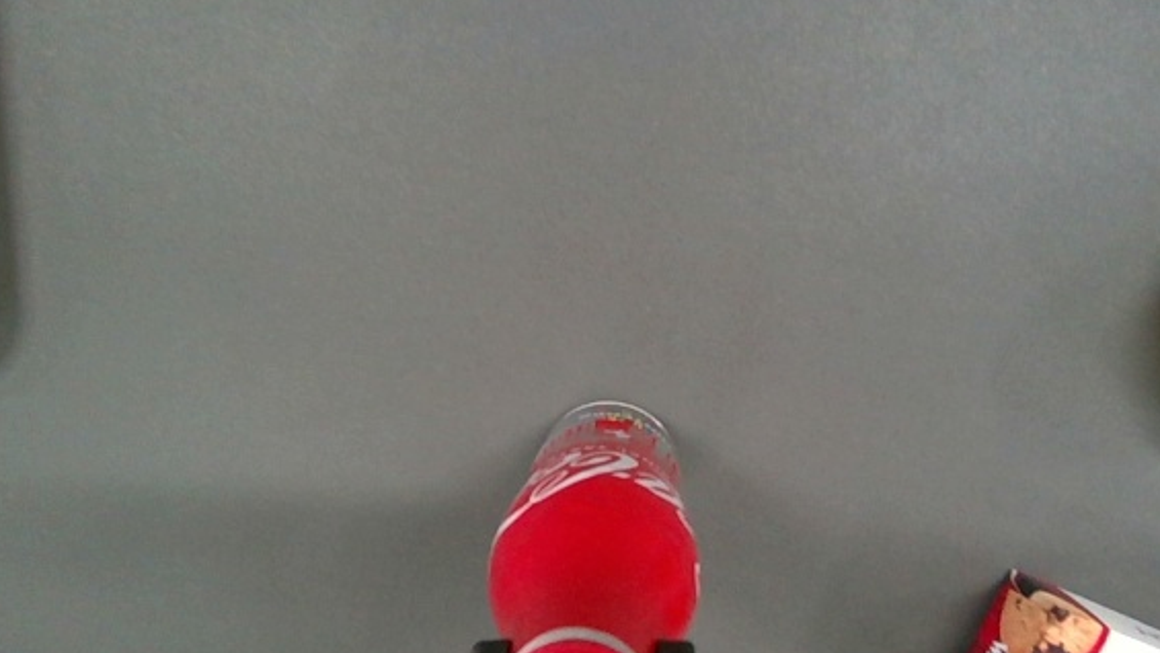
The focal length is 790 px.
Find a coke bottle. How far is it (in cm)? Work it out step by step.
Position in the image: (594, 555)
Opposite edges: (497, 621), (686, 628)
Size in pixels = √((686 − 497)² + (628 − 621)²) = 189 px
True size ≈ 4.1 cm
Depth = focal length × true size ÷ size in pixels = 790 × 4.1 ÷ 189 = 17.1 cm
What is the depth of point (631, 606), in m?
0.161
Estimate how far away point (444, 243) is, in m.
0.286
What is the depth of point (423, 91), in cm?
27.7
